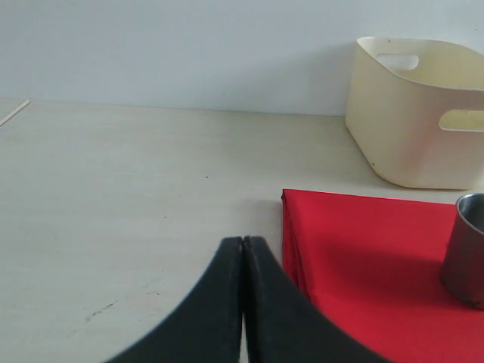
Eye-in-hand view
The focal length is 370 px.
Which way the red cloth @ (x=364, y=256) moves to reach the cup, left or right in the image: right.
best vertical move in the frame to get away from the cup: up
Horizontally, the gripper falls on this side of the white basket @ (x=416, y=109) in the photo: left
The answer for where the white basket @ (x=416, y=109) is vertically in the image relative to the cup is up.
